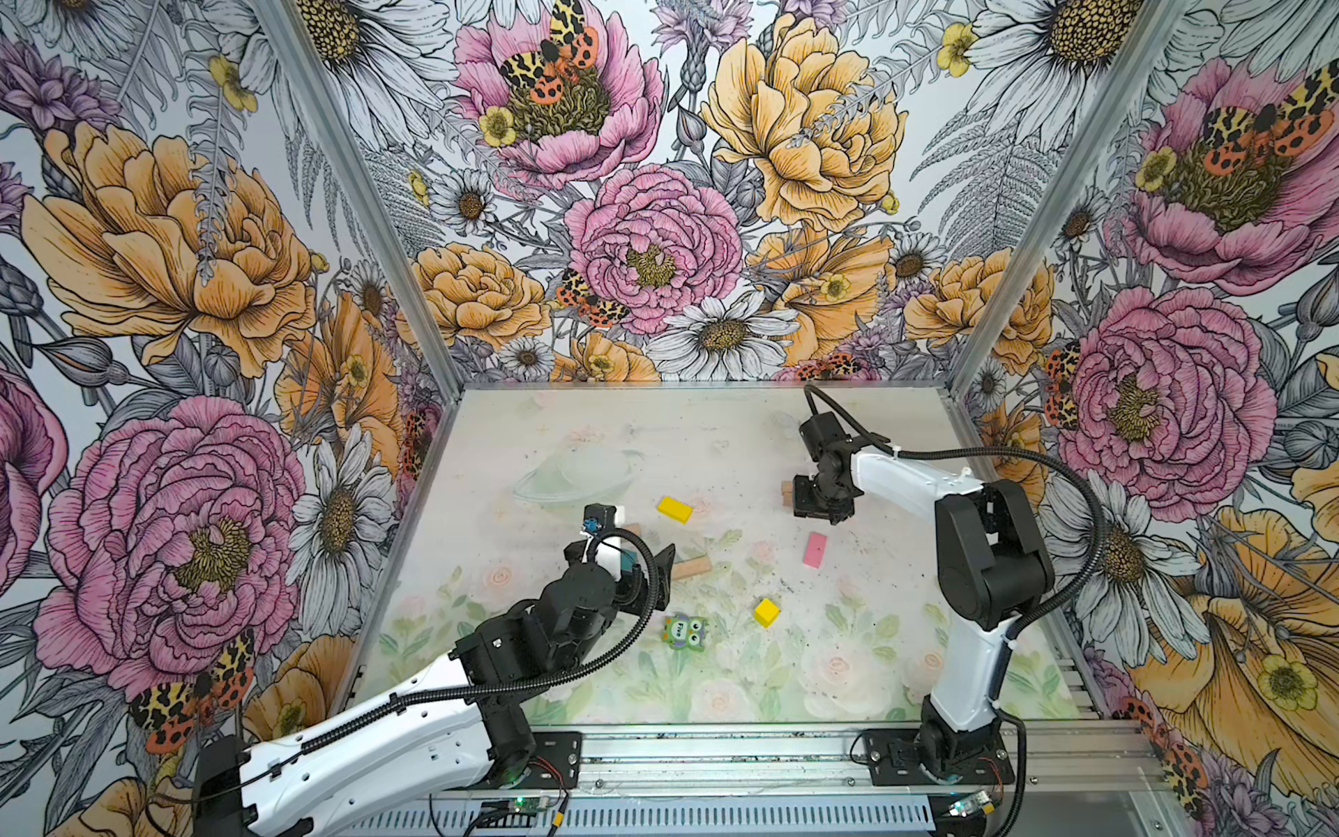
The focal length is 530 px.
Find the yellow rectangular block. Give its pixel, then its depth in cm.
(668, 506), 102.7 cm
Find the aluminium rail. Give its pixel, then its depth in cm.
(616, 759), 76.9 cm
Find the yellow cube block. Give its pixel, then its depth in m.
(767, 612), 0.876 m
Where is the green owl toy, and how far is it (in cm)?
(681, 630), 86.0 cm
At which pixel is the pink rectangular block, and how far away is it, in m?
(814, 552), 0.964 m
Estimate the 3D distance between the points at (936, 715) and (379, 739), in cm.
62.6
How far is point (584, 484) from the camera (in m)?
1.063
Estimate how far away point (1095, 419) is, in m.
0.870
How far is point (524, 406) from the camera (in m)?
1.220
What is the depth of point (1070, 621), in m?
0.927
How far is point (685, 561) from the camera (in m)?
0.954
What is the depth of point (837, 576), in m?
0.943
